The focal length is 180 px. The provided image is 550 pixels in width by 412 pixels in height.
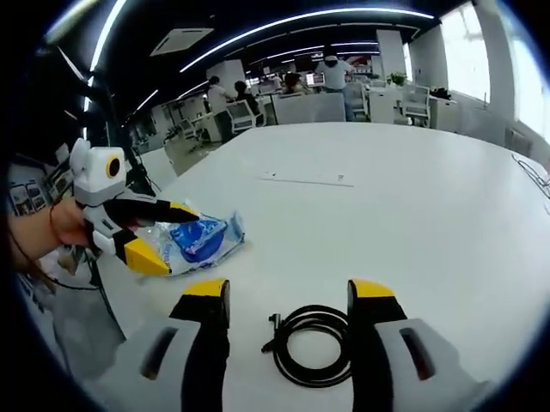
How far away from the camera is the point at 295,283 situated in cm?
25.7

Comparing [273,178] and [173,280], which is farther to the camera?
[273,178]

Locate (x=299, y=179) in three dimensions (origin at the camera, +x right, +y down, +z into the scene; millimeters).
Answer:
(43, -58, 489)

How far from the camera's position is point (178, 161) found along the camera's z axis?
12.307 feet

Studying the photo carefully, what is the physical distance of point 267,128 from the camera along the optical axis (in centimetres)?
105.9

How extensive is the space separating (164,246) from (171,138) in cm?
542.8

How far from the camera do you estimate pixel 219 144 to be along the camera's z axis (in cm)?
394.5

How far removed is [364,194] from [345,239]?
0.453ft

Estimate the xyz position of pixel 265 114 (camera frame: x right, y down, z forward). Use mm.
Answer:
(-341, -1592, 3054)

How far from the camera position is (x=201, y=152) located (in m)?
3.803

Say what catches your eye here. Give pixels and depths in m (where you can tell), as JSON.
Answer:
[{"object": "coiled black cable", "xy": [316, 345]}, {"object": "white power strip", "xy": [308, 178], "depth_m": 0.486}, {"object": "white round table", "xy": [413, 196], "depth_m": 0.337}]

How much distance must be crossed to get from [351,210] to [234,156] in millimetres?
585

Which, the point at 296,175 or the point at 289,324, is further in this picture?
the point at 296,175

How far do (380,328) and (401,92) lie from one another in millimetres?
3245

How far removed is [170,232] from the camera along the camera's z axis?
0.379 metres

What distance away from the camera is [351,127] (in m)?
0.787

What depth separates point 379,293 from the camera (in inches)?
2.97

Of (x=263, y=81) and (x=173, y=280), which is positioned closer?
(x=173, y=280)
